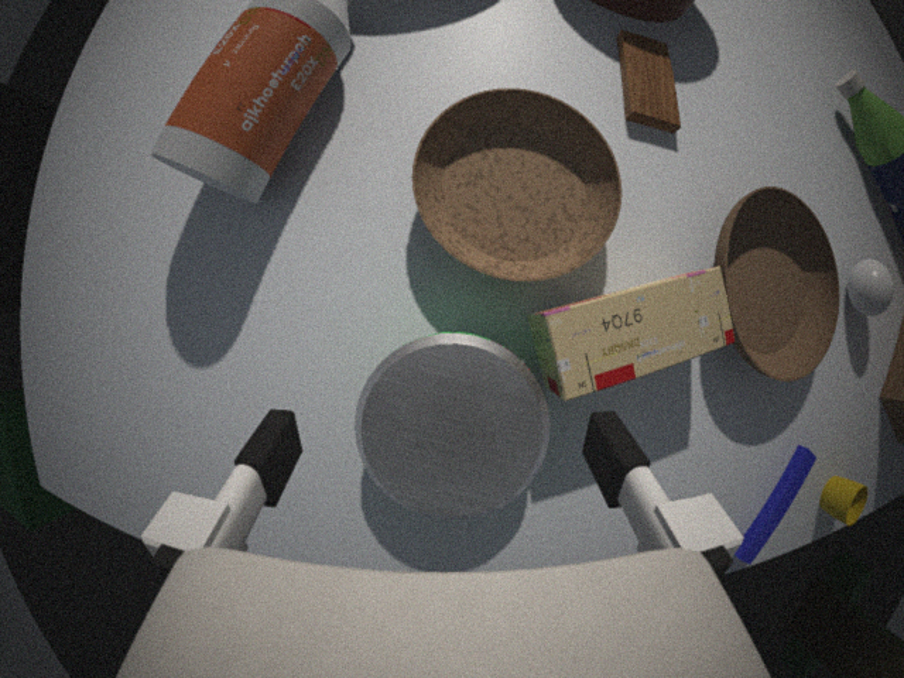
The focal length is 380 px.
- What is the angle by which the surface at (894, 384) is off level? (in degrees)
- ~90°
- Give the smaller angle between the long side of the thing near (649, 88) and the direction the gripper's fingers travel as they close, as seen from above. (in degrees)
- ~85°
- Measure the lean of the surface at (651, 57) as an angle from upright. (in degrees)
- ~90°
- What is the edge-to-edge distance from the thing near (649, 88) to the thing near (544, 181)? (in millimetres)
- ~39 mm
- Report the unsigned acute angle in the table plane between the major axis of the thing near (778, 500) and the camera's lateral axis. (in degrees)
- ~57°
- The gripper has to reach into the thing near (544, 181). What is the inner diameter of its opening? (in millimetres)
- ~96 mm
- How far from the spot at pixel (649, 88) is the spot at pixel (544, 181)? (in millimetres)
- ~97 mm
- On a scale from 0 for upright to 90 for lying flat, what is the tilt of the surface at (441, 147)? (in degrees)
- ~37°
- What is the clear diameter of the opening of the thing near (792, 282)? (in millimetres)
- ~110 mm
